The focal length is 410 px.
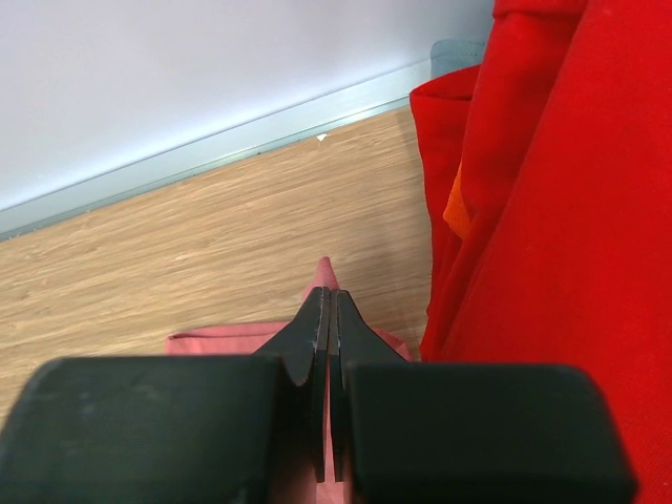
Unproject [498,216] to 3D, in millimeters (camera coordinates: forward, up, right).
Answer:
(125, 11, 49)

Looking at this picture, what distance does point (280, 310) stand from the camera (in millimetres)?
256

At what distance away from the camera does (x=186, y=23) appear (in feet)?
0.75

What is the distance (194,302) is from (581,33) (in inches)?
9.84

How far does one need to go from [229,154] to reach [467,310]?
0.24m

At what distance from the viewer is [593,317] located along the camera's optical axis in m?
0.10

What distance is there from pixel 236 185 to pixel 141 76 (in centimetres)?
8.8

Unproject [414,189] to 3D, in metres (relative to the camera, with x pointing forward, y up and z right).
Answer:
(0.246, 0.037, 0.046)

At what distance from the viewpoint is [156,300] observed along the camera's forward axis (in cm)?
28.5

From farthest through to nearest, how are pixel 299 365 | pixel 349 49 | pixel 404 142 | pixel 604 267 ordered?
pixel 349 49, pixel 404 142, pixel 604 267, pixel 299 365

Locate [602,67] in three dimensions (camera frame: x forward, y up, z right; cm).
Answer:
(10.0, 4.5, 6.5)

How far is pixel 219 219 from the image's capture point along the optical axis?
0.28 meters

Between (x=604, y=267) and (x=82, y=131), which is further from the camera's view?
(x=82, y=131)

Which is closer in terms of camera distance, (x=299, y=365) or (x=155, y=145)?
(x=299, y=365)

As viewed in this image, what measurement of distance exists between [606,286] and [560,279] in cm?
1.0

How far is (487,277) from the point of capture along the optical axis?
0.12 meters

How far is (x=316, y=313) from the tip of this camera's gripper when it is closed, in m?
0.03

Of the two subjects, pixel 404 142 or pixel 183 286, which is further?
pixel 183 286

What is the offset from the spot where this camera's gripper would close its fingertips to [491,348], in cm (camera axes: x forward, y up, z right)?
(-3.6, -0.9, 4.5)

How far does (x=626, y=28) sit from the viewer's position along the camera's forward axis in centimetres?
9.8

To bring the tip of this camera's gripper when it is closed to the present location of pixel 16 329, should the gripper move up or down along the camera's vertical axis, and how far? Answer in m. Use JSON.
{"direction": "down", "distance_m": 0.042}

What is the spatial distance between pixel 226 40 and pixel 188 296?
0.17 m

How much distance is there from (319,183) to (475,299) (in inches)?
6.55

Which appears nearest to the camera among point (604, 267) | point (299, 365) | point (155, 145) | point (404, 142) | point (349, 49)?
point (299, 365)

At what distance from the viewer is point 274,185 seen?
0.901 feet

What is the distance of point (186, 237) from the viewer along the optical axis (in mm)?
287

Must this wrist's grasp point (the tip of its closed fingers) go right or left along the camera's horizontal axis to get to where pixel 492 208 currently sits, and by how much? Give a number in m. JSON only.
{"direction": "right", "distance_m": 0.051}
